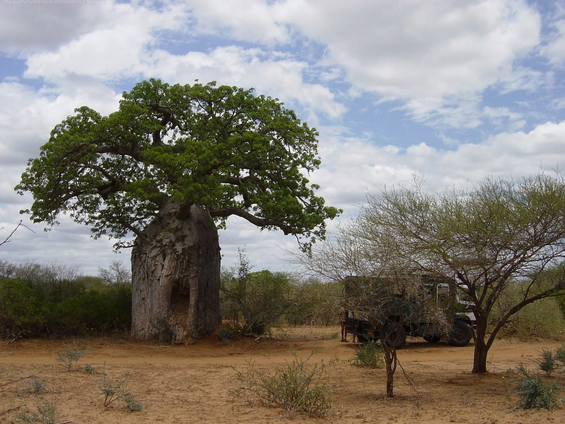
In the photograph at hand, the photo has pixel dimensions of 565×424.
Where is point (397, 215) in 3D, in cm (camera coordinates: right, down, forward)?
(225, 7, 986)

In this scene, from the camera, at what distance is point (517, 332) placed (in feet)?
59.5

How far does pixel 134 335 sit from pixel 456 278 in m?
10.5

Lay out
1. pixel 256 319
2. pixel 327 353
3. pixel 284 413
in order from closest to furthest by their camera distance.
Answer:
pixel 284 413 → pixel 327 353 → pixel 256 319

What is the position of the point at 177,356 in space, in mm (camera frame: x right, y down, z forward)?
(-2815, 3876, 13503)

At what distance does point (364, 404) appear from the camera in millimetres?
7740

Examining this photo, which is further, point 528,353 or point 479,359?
point 528,353

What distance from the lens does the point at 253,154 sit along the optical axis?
49.1 ft

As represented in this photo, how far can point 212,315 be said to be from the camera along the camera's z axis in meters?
16.5

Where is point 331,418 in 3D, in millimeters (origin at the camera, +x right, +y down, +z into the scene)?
(667, 2803, 6860)

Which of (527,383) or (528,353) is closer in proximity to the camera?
(527,383)

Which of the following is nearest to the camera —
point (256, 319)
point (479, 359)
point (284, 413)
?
point (284, 413)

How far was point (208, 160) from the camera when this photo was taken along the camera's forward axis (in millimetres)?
14302

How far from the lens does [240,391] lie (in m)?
8.27

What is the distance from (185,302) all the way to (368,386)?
8.43 metres

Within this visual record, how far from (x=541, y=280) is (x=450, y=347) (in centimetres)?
678

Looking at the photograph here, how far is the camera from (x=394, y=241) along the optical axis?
8369 mm

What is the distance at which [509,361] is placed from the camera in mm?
12668

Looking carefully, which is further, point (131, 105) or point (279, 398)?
point (131, 105)

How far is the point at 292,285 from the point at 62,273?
953 cm

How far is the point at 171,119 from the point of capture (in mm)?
16953

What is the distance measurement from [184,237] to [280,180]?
11.5ft

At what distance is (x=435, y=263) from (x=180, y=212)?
949 centimetres
